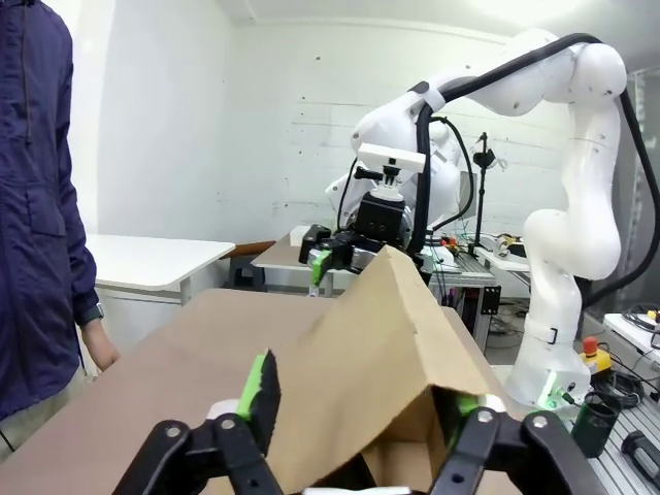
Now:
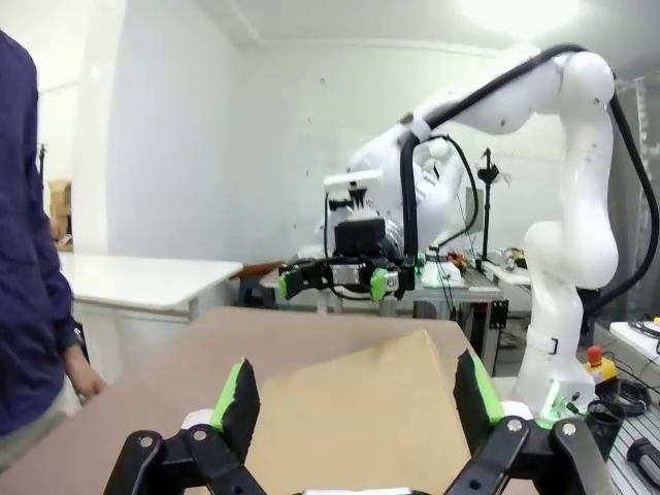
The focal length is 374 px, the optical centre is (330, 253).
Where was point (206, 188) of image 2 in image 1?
[198, 166]
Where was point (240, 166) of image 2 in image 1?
[233, 144]
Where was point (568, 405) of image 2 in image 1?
[564, 395]
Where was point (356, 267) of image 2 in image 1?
moved
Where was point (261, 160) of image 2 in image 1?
[254, 138]
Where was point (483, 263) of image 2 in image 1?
[475, 248]
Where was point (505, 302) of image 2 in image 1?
[498, 288]
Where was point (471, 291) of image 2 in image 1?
[464, 276]
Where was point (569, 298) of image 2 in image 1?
[568, 288]
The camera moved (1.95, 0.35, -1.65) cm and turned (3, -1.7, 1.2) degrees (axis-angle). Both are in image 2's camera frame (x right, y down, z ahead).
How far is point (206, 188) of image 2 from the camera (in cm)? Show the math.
Match in image 1: (198, 166)
Lens distortion: too large to triangulate
Depth ≈ 275.9 cm
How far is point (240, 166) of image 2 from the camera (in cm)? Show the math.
Match in image 1: (233, 144)
Lens distortion: small
Corrected for the turn = (233, 144) rotated by (-3, 1.7, -1.2) degrees = (244, 168)
Shift in x = 244 − 240 = 4 px, too small to triangulate
Depth ≈ 320.5 cm
